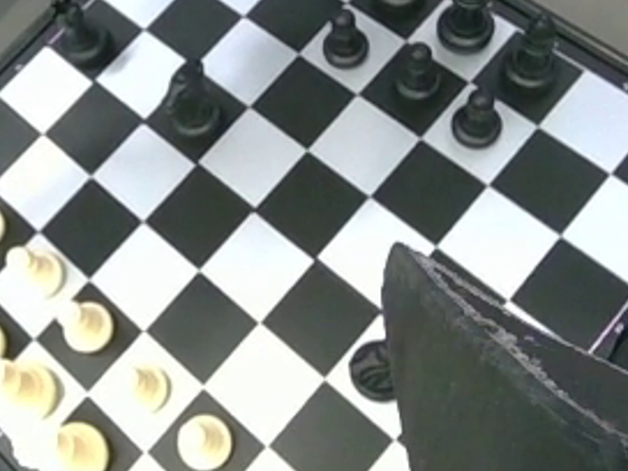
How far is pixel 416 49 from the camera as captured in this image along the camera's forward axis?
0.39 m

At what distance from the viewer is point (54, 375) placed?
0.39 metres

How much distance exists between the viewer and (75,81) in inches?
17.03

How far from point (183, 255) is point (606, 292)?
0.572ft

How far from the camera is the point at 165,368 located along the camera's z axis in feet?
1.26

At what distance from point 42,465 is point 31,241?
0.331 ft

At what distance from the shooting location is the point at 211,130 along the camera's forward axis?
1.364 feet

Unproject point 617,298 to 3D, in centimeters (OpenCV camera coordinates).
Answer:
(11.9, 2.4, 38.0)

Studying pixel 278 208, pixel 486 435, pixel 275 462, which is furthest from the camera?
pixel 278 208

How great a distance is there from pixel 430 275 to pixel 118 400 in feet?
0.90

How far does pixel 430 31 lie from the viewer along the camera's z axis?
425 mm

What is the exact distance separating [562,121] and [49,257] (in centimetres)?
23.2

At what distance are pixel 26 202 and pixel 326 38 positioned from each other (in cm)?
16.1

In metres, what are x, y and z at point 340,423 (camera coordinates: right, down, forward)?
(0.009, 0.074, 0.372)

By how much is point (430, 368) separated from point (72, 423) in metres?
0.28

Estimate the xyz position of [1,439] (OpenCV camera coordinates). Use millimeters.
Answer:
(-135, 88, 384)

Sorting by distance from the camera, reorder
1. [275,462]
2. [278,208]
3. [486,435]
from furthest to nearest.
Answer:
[278,208]
[275,462]
[486,435]

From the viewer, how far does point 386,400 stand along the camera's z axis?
37.1 cm

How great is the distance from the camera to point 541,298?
0.38 metres

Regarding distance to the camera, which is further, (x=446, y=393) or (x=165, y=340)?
(x=165, y=340)

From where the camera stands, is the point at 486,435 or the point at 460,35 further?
the point at 460,35

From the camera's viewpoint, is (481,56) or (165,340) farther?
(481,56)

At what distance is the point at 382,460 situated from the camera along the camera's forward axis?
36.7cm
